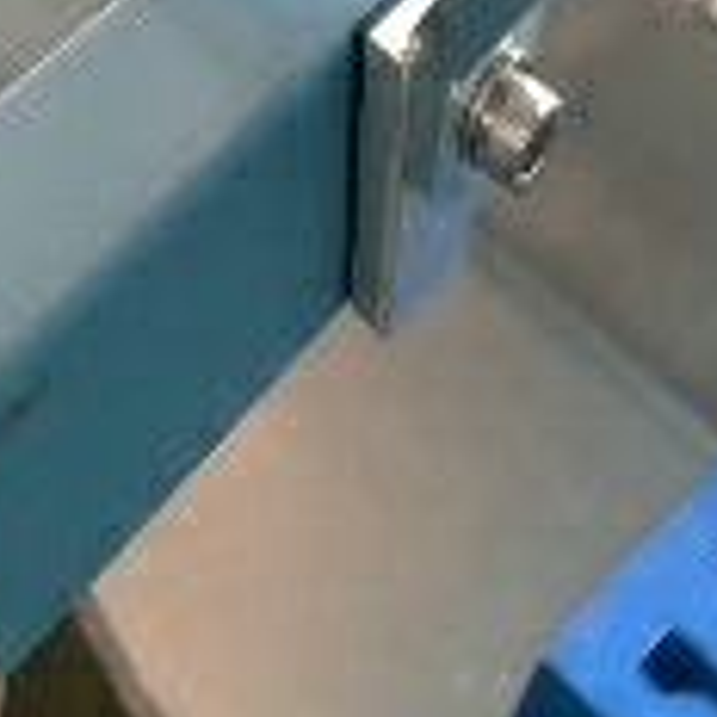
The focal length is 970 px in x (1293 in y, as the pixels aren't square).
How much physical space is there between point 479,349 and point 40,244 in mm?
433

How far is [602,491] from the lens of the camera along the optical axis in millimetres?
480

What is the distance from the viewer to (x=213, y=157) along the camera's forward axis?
120 millimetres

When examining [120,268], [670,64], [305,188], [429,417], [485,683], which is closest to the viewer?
[120,268]

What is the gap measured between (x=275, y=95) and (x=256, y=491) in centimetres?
27.1

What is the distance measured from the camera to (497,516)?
1.431 feet

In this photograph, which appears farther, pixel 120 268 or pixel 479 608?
pixel 479 608

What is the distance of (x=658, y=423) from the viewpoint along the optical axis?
1.786 feet

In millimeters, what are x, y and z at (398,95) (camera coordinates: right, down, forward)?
(5, -27, 131)

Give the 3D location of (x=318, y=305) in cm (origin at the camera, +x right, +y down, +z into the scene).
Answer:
(-0.6, -0.6, 15.0)

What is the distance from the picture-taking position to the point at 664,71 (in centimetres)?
57.1

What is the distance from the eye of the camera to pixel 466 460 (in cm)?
45.6

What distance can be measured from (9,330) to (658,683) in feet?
0.95

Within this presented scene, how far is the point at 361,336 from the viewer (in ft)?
1.63

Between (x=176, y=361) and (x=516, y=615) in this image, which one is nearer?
(x=176, y=361)

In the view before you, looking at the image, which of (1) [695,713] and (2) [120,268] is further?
(1) [695,713]

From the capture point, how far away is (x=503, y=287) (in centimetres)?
59.4

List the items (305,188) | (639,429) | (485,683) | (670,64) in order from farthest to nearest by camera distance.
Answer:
(670,64)
(639,429)
(485,683)
(305,188)

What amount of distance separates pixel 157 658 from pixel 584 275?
1.201 ft

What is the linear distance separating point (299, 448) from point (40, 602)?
29.2 cm

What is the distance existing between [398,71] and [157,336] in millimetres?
41

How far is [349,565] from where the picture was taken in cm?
37.8

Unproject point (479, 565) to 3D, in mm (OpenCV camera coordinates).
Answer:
(50, 65, 407)
